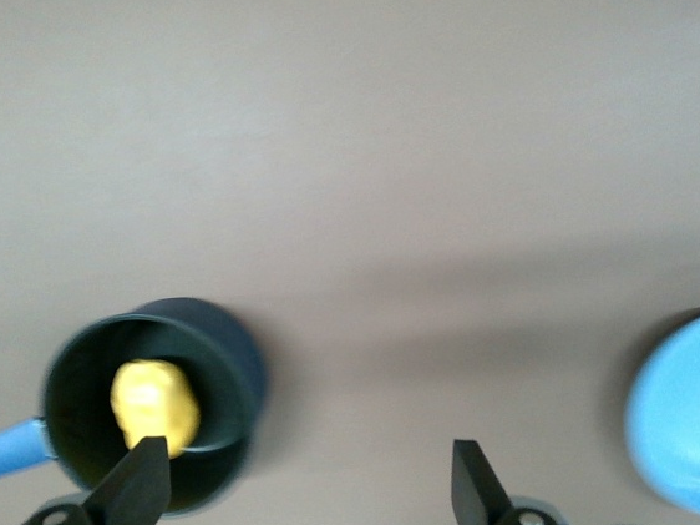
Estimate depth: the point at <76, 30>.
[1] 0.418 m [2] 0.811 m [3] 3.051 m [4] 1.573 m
1

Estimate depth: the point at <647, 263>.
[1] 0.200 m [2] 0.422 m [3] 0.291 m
2

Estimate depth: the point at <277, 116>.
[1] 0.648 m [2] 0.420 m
2

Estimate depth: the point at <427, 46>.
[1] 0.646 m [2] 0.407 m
2

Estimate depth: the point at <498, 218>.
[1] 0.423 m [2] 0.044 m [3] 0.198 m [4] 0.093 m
1

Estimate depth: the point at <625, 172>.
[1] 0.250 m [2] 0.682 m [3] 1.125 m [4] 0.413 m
4

